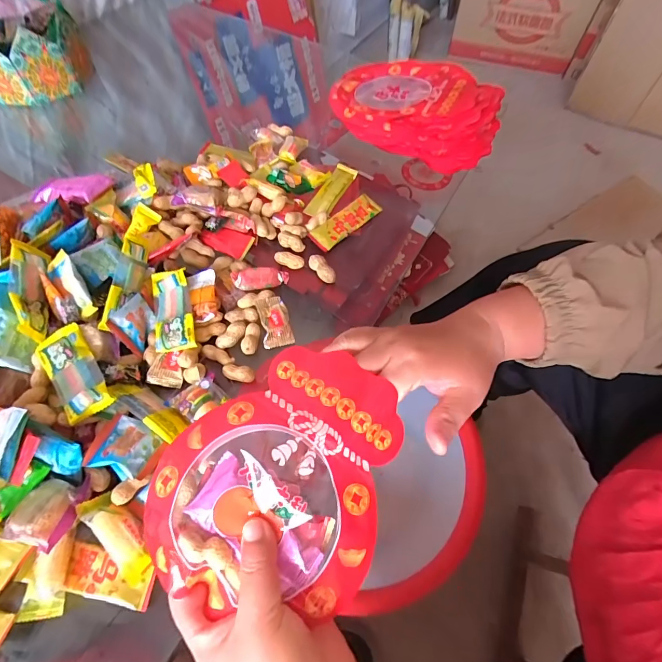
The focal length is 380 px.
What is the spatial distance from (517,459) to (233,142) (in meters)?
1.128

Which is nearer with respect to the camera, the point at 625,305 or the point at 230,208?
the point at 625,305

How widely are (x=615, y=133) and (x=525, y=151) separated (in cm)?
30.9

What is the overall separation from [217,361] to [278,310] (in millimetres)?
82

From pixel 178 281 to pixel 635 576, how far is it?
46.3 cm

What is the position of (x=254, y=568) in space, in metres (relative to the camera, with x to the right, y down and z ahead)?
(-0.046, 0.141, 0.229)

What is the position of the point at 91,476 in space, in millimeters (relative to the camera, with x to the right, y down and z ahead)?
(-195, 118, 311)

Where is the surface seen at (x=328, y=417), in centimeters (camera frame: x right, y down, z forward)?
(-0.2, 6.0, 26.5)

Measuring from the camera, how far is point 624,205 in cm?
115.6

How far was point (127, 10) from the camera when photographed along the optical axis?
78.3cm

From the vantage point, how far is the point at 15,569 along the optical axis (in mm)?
281

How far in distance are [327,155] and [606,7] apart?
95.6 cm

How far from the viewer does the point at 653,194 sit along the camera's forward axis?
1141 millimetres

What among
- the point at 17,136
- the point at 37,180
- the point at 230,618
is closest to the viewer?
the point at 230,618

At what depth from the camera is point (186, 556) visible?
236 millimetres

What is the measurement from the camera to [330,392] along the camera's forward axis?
274 mm

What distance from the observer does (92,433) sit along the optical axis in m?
0.334

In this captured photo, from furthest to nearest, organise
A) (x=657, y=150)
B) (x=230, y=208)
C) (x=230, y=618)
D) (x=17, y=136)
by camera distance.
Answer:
(x=657, y=150), (x=17, y=136), (x=230, y=208), (x=230, y=618)

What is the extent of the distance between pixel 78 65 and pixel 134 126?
358 millimetres

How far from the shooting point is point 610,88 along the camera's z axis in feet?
3.758

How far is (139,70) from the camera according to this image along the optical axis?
2.820 feet

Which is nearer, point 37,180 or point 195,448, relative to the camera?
point 195,448

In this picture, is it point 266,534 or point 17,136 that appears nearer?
point 266,534
